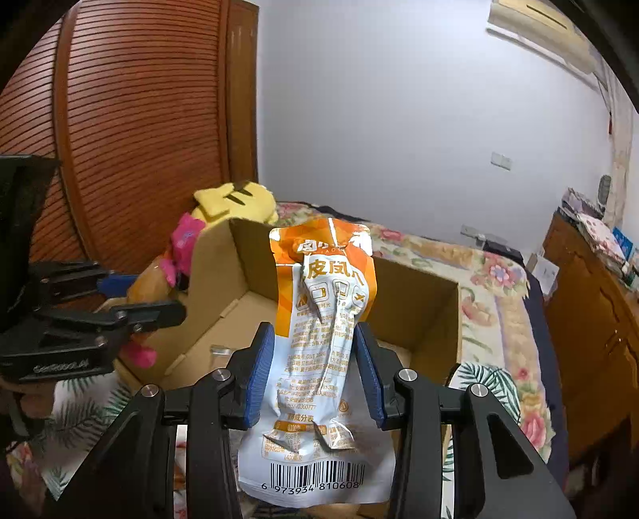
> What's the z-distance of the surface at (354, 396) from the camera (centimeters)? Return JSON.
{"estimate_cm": 10.5}
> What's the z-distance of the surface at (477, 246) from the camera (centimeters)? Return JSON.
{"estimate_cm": 161.6}
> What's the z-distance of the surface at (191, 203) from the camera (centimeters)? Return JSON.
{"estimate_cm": 88.7}
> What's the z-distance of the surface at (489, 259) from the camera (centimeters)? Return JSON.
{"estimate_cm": 91.4}
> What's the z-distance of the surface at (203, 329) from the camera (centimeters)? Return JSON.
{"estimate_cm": 30.8}
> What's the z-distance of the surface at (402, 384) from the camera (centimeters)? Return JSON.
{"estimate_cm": 7.0}
